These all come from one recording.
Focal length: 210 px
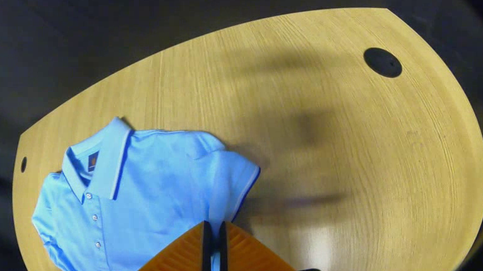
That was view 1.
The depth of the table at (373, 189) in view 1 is 15.2 centimetres.
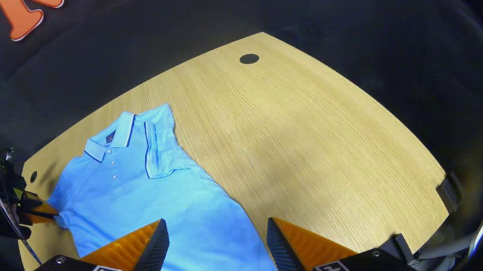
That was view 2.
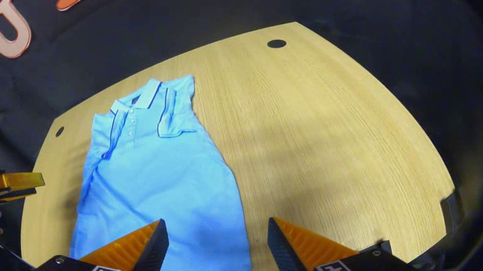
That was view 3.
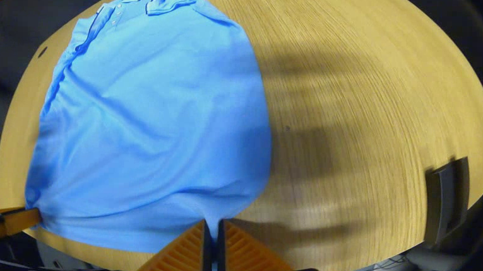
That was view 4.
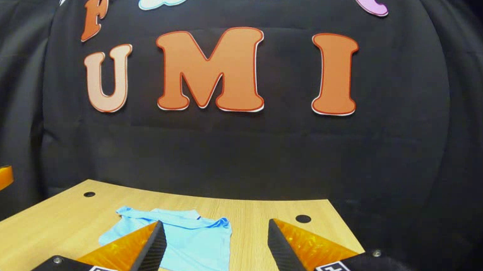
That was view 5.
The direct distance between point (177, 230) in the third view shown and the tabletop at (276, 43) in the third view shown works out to 55.7 centimetres.
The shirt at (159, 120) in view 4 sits 16.7 centimetres from the camera.
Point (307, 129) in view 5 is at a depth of 63.4 centimetres.
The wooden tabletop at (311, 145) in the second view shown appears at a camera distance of 31.7 centimetres.
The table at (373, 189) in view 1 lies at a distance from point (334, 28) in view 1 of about 24.9 centimetres.
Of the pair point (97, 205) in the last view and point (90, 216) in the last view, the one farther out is point (97, 205) in the last view.
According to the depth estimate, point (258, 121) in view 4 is 15.2 centimetres from the camera.
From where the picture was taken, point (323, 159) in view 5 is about 66.6 centimetres away.
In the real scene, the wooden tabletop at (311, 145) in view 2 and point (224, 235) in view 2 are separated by 20.6 centimetres, point to point.
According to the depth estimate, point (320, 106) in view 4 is 14.9 centimetres from the camera.
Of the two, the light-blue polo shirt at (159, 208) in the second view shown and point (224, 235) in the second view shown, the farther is the light-blue polo shirt at (159, 208) in the second view shown.
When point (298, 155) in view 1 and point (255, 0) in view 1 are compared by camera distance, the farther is point (255, 0) in view 1.
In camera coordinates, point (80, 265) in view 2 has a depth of 5.0 centimetres.
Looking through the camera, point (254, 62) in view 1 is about 24.2 centimetres away.
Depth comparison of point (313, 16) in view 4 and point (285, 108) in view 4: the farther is point (313, 16) in view 4.
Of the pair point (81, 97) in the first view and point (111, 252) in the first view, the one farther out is point (81, 97) in the first view.
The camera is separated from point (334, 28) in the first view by 23.8 centimetres.
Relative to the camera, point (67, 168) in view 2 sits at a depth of 38.0 centimetres.
